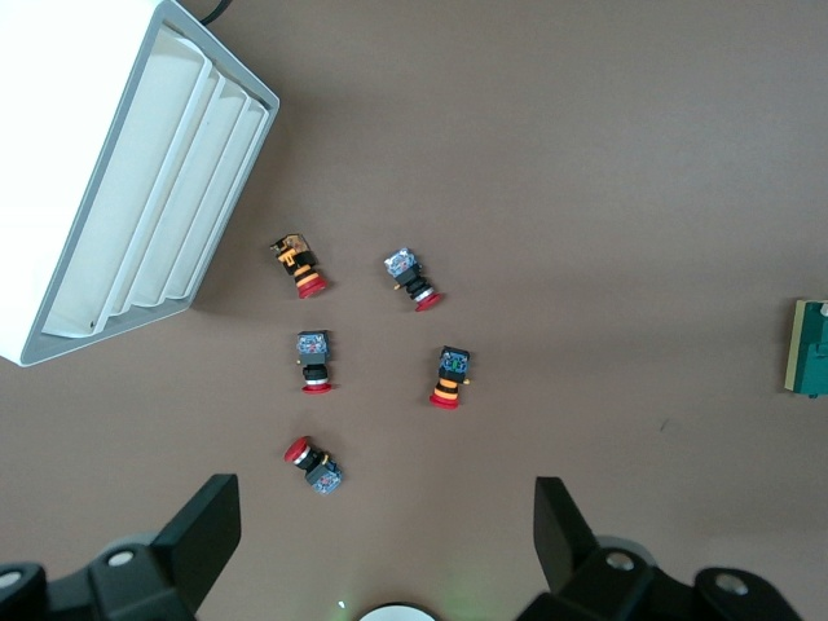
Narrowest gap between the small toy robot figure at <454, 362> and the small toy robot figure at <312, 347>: 5 in
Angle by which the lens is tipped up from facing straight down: 10°
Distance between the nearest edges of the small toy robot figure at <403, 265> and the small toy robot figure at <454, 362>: 2 in
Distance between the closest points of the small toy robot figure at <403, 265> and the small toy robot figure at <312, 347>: 4 in
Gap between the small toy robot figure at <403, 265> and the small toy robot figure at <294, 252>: 3 in
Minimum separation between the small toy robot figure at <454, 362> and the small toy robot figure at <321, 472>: 6 in
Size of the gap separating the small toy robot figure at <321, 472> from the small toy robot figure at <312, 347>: 3 in
